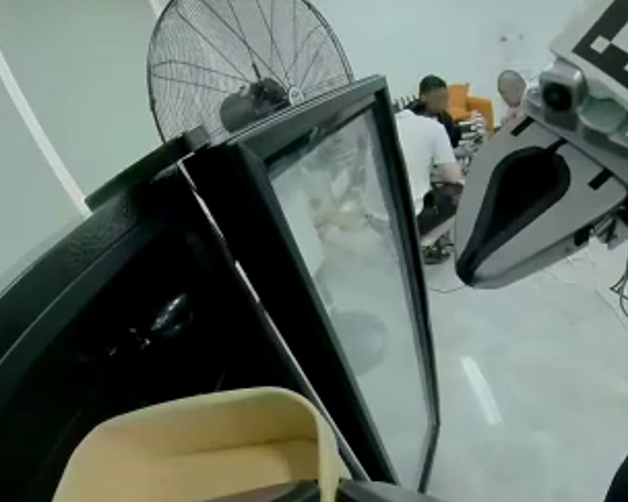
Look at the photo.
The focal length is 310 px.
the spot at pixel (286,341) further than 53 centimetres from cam no
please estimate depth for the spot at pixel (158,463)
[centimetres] About 13.3 centimetres.
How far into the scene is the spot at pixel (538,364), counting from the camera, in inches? About 40.2 inches.
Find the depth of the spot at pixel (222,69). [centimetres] The spot at pixel (222,69) sits about 89.1 centimetres away.
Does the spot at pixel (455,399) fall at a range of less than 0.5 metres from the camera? no
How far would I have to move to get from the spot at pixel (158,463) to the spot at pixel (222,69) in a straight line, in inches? 40.3 inches or so.
